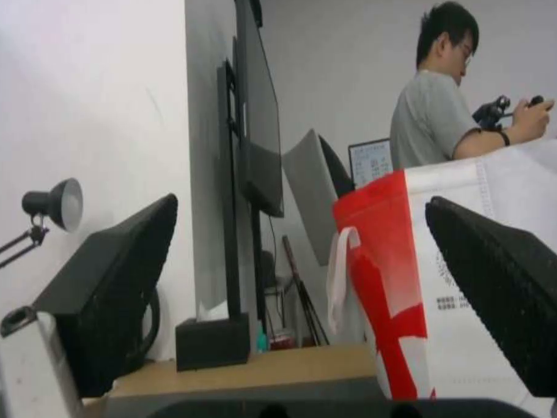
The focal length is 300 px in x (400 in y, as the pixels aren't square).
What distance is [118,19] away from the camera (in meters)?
1.10

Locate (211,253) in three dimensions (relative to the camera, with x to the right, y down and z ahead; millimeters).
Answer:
(-254, 130, 1145)

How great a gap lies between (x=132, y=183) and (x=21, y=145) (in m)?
0.48

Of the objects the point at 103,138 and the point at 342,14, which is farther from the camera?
the point at 342,14

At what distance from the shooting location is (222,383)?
0.68m

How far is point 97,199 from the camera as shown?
1041 mm

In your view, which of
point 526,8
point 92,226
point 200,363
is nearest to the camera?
point 200,363

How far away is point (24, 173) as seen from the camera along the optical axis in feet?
3.54

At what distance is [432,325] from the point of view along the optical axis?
292 millimetres

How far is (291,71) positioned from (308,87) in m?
0.24

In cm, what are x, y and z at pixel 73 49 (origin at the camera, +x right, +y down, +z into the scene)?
(-79.2, -46.3, 110.6)

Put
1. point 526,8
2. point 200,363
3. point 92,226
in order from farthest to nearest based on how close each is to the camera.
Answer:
point 526,8, point 92,226, point 200,363

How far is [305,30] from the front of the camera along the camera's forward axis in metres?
3.21

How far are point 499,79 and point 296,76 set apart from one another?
198.6cm

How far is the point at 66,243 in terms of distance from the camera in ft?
3.39

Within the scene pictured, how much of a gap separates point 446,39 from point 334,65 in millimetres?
2066

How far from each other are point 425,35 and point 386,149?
1.53 metres

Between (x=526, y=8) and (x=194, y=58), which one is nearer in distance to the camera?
(x=194, y=58)

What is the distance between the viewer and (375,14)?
10.026 ft

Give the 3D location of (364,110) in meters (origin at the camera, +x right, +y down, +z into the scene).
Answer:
(0.903, -0.760, 2.999)

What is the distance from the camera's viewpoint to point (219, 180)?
4.230 feet

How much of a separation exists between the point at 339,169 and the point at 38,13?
166.6cm

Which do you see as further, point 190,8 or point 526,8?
point 526,8
